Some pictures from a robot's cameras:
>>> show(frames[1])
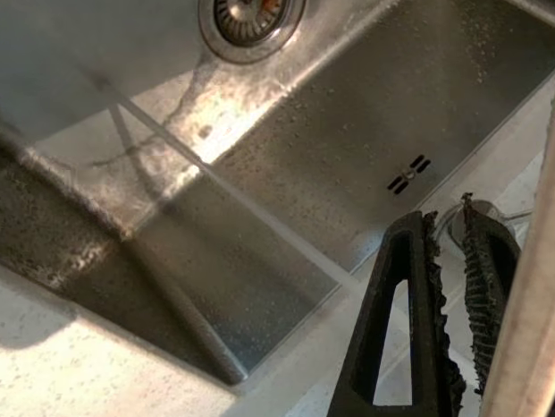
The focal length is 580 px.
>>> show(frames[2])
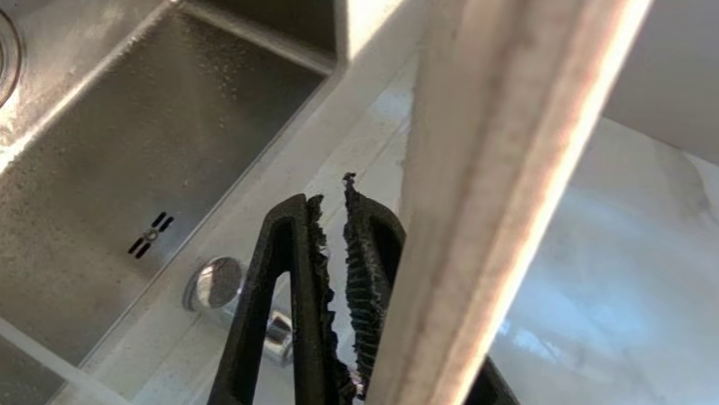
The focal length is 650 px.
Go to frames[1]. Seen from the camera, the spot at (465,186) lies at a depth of 53 cm.
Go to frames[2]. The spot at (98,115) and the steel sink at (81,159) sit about 5 cm from each other.
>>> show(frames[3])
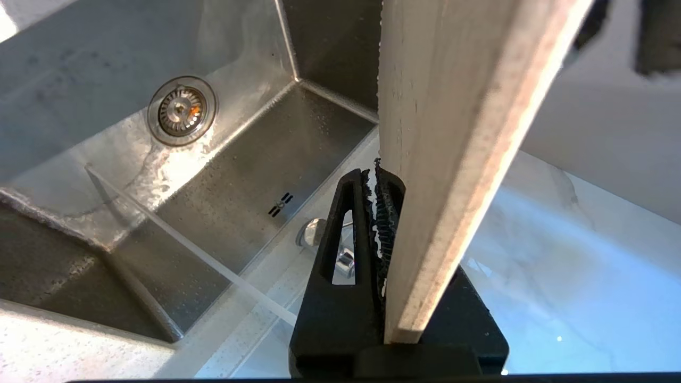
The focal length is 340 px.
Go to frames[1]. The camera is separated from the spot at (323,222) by 55 cm.
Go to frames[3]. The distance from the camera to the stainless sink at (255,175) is 61 cm.
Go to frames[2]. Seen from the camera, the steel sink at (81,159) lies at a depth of 59 cm.
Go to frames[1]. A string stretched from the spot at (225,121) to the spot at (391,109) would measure 17 cm.
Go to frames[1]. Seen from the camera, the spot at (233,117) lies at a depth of 60 cm.
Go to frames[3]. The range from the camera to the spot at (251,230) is 56 cm.
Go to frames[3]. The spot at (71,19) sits 37 cm from the camera.
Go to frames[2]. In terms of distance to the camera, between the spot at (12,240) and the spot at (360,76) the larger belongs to the spot at (360,76).
